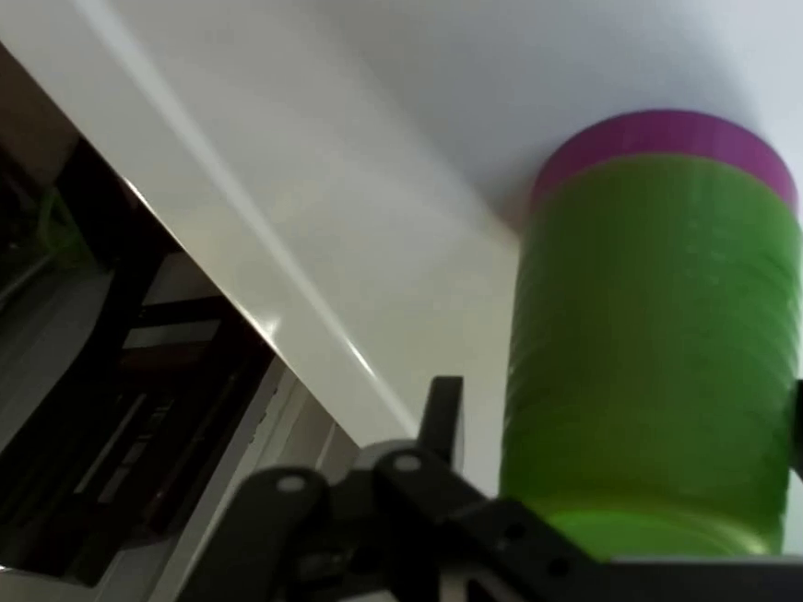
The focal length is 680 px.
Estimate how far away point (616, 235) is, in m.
0.147
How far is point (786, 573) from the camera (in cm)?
9.3
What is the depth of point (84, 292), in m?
1.573
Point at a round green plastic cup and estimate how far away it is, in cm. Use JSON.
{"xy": [650, 399], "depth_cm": 12.8}
